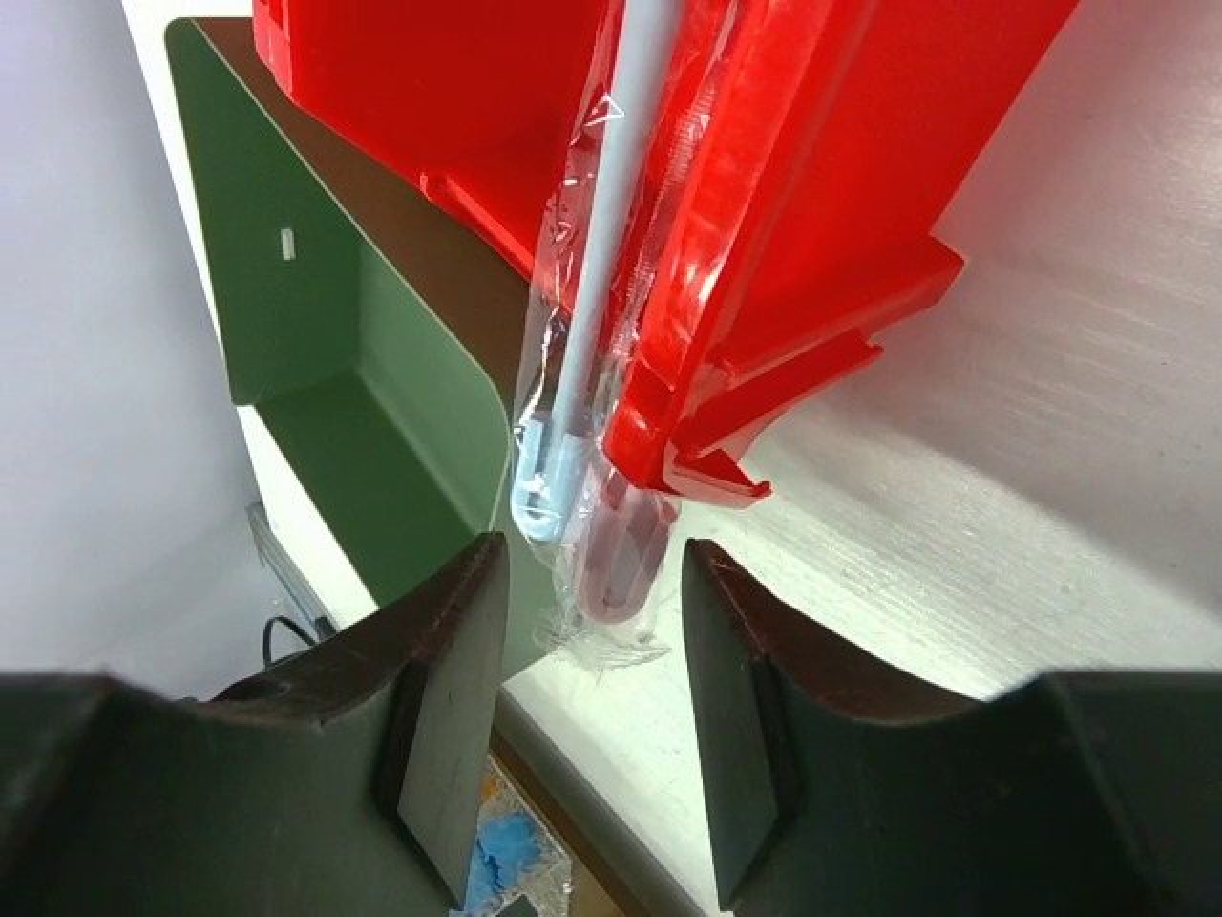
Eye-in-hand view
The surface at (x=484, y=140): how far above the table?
Its height is 3.3 centimeters.
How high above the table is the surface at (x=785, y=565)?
Its height is 0.0 centimeters.
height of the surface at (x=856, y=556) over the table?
Its height is 0.0 centimeters.
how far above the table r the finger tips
The drop is 6.5 centimeters.
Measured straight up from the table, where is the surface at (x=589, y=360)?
It's 4.9 centimeters up.
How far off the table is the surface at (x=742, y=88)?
It's 7.7 centimeters up.
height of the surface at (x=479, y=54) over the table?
It's 3.7 centimeters up.
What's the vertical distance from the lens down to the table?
It's 13.8 centimeters up.
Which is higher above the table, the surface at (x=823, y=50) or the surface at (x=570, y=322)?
The surface at (x=823, y=50) is higher.
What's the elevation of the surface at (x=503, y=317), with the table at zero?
Its height is 4.5 centimeters.
